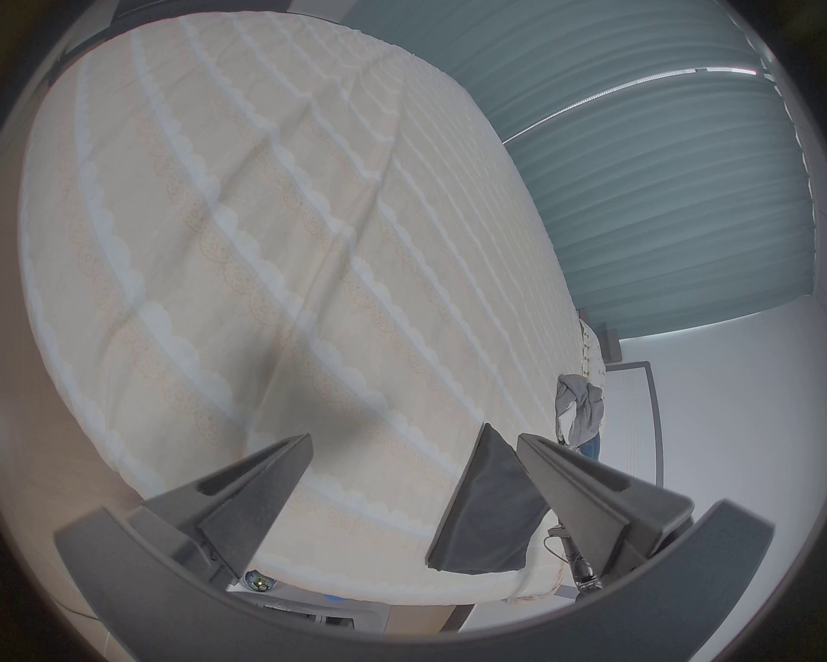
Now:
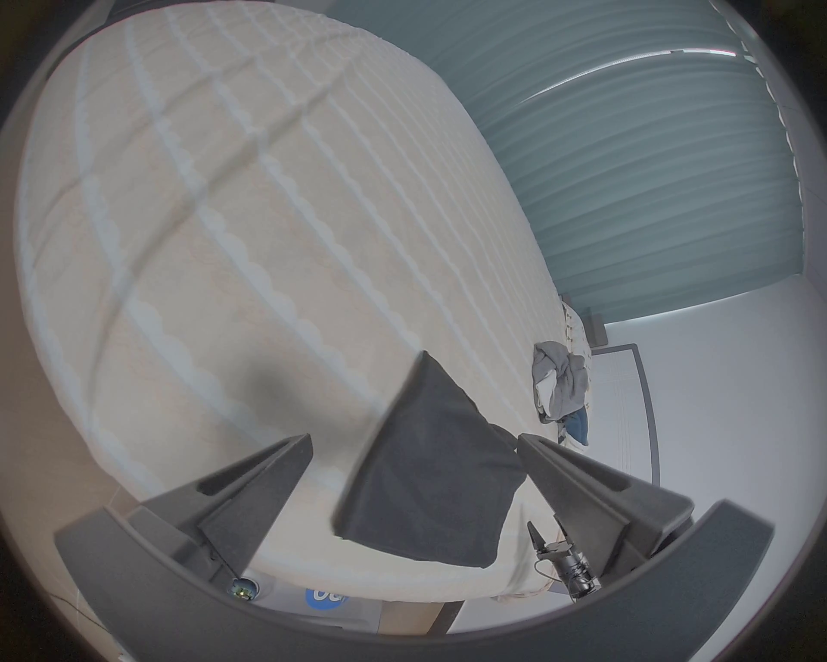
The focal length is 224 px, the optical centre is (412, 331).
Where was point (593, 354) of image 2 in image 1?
[607, 371]
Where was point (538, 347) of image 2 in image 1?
[561, 379]
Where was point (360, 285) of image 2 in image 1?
[445, 382]
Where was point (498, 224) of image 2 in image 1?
[531, 263]
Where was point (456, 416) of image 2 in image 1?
[506, 469]
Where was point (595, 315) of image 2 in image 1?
[611, 330]
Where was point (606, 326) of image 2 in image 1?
[621, 342]
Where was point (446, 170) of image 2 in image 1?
[492, 222]
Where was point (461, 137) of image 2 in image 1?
[496, 168]
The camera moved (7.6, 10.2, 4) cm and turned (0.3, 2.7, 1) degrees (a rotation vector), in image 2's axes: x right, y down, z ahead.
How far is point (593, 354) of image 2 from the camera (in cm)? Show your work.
Match in image 1: (607, 371)
Lens distortion: too large to triangulate
Estimated depth ≈ 132.0 cm
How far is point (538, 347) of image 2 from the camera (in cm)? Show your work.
Match in image 1: (561, 379)
Lens distortion: too large to triangulate
Estimated depth ≈ 59.0 cm
